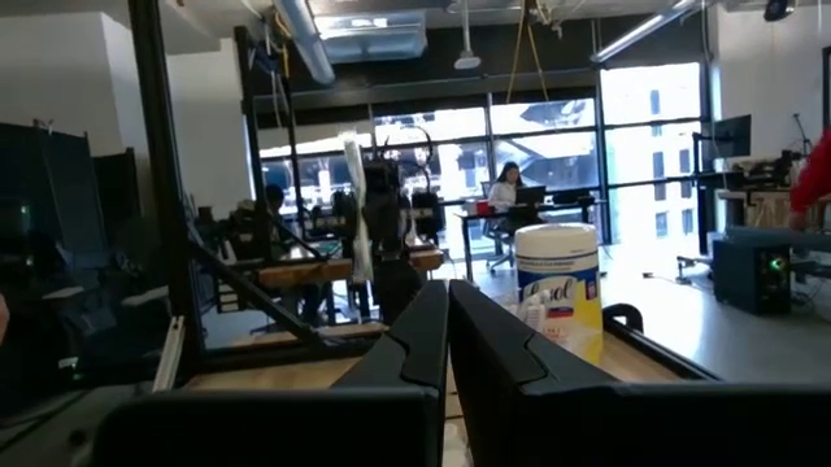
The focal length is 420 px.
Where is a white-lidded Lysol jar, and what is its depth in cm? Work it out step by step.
Location: (558, 271)
Edge pixels: (518, 295), (598, 293)
Apparent size = √((598 - 518)² + (295 - 293)²) = 80 px
Actual size ≈ 9.9 cm
Distance = focal length × actual size / apparent size = 420 × 9.9 / 80 = 52.0 cm
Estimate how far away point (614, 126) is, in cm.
445.0
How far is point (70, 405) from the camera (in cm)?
249.4
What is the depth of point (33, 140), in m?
2.765
